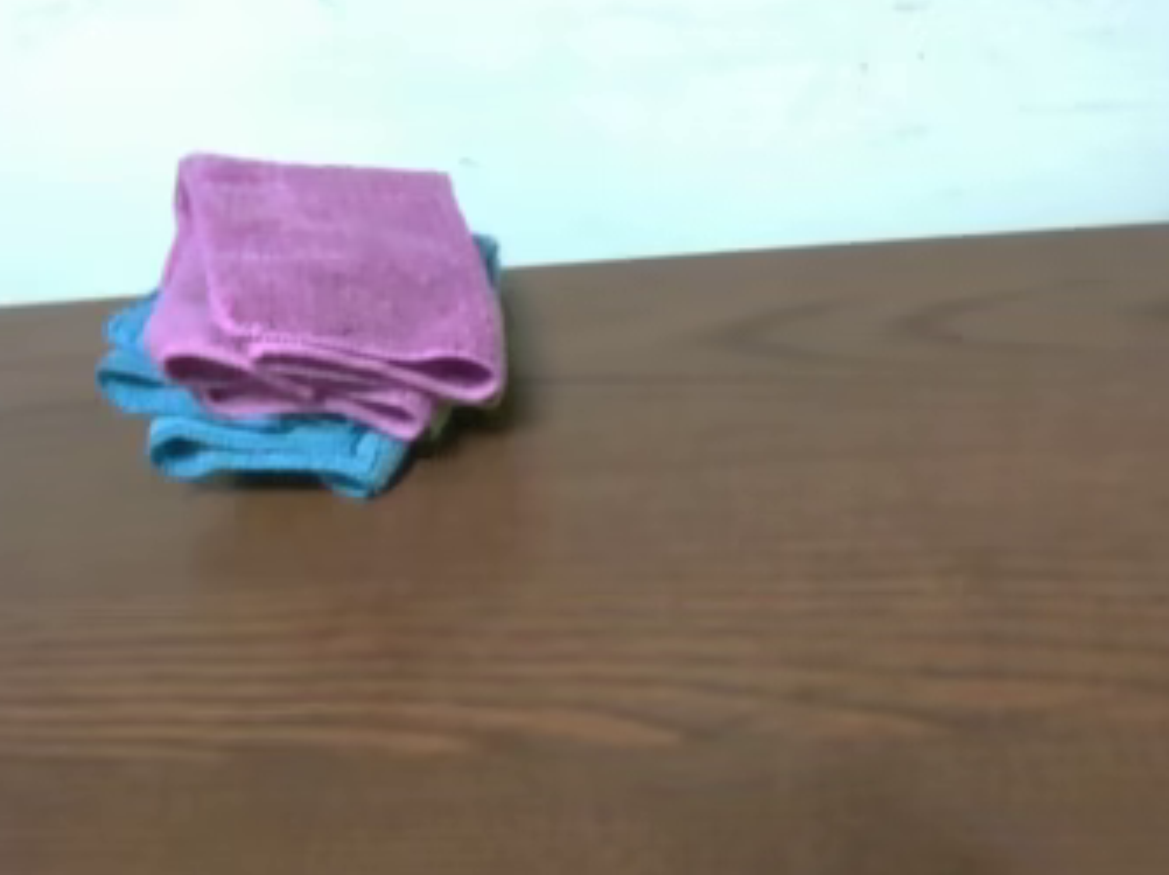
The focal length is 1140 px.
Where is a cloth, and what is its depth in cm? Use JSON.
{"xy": [330, 295], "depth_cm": 41.0}
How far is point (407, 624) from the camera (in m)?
0.38
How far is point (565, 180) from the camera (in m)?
0.62
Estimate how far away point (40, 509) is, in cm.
45.7
